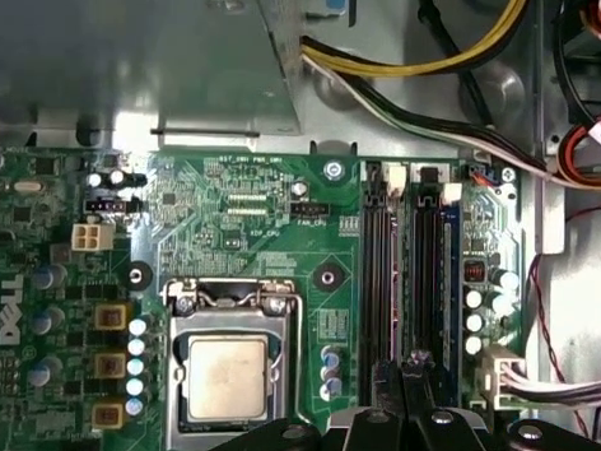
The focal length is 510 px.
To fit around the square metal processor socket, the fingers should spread three centimetres.
